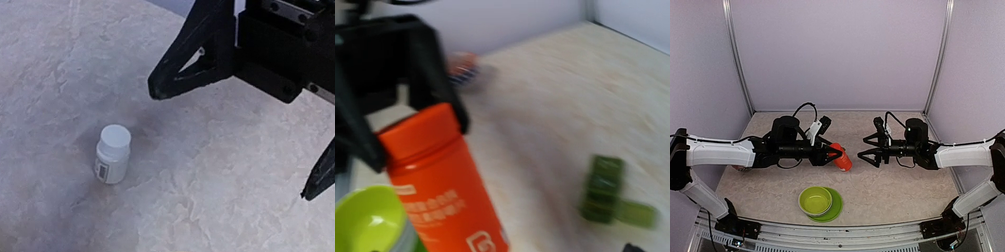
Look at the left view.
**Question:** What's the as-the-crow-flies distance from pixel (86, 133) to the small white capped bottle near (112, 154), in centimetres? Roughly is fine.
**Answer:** The distance is about 9 centimetres.

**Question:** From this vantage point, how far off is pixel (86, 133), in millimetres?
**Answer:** Close to 380 millimetres.

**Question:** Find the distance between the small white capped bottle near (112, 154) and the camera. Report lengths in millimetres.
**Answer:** 309 millimetres or so.

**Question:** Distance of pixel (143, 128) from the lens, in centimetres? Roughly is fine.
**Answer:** Pixel (143, 128) sits about 41 centimetres away.

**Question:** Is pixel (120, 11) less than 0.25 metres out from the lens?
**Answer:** Nope.

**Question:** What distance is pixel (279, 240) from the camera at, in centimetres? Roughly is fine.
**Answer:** Its depth is about 34 centimetres.

